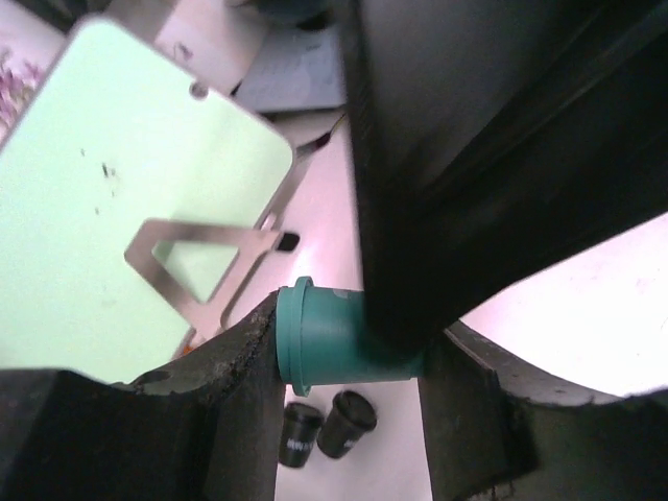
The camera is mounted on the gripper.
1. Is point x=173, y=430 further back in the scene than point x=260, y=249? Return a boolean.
false
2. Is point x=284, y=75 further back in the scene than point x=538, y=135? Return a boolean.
true
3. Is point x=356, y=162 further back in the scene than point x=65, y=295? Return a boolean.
false
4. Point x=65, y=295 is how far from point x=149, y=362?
around 10.3 centimetres
